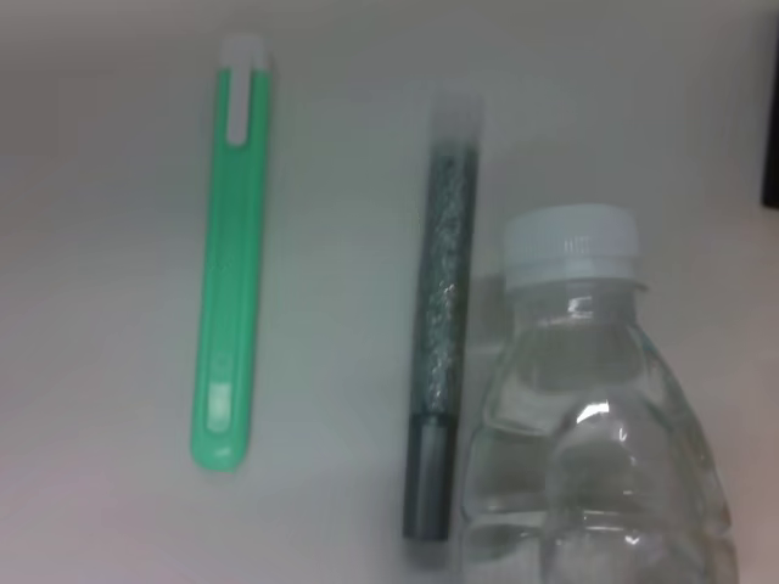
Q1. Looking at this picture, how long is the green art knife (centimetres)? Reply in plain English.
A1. Estimated 13 cm.

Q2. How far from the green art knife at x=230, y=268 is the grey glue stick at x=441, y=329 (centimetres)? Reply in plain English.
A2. It's about 6 cm.

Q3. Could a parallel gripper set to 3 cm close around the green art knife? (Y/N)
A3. Y.

